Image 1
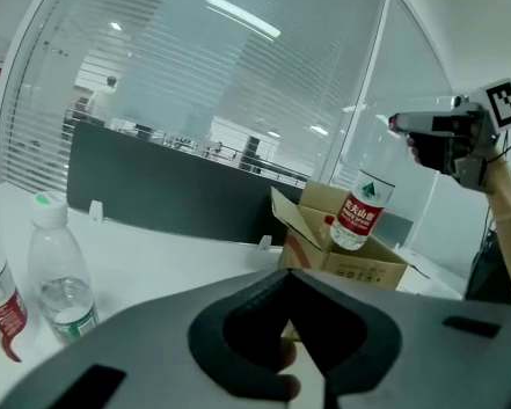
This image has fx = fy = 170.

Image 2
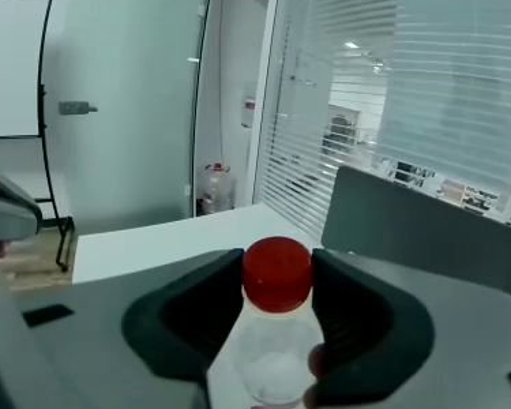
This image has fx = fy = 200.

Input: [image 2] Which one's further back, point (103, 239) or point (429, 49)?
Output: point (103, 239)
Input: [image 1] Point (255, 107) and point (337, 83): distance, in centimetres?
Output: 37.0 cm
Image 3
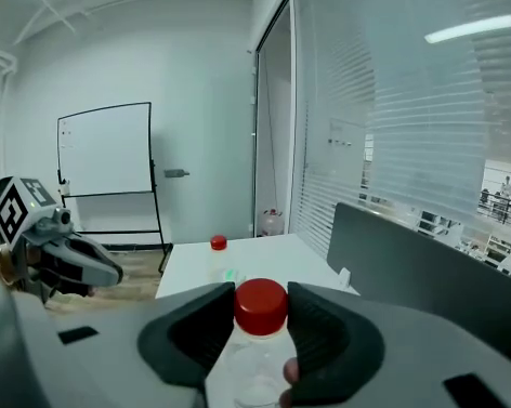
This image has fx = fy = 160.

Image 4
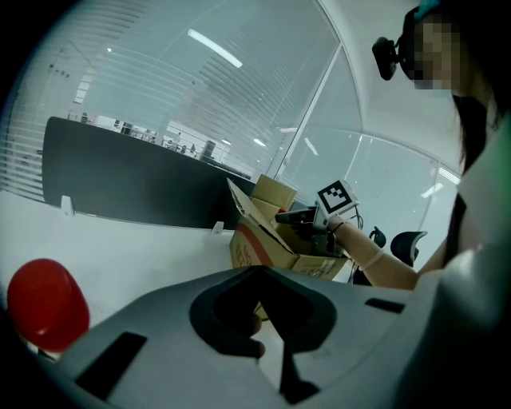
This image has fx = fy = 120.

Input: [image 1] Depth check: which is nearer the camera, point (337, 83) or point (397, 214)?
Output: point (337, 83)
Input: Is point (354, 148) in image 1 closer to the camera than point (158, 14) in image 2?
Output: yes
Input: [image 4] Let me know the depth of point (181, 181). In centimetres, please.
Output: 32.4 cm
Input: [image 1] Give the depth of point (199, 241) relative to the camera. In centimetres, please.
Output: 55.7 cm
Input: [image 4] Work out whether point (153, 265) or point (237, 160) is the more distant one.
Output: point (237, 160)
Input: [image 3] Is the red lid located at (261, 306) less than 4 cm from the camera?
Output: no
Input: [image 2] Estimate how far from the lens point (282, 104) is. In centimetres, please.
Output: 65.6 cm
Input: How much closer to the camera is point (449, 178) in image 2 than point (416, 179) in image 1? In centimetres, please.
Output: 62.6 cm
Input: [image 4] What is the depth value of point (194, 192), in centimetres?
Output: 36.7 cm
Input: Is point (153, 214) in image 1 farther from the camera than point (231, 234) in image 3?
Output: no
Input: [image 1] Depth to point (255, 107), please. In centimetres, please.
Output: 52.3 cm
